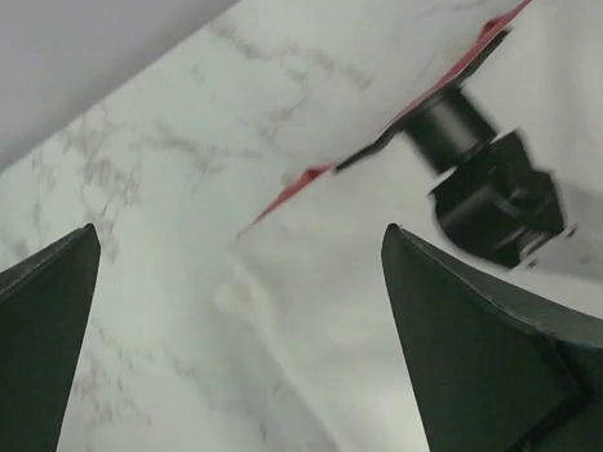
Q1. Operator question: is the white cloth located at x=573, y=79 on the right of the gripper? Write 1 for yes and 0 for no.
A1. 1

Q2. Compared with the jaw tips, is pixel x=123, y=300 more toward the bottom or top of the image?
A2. bottom

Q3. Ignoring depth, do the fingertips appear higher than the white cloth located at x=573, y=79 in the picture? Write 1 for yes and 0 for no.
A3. 0

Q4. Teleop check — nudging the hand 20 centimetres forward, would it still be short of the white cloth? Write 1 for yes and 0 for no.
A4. 0

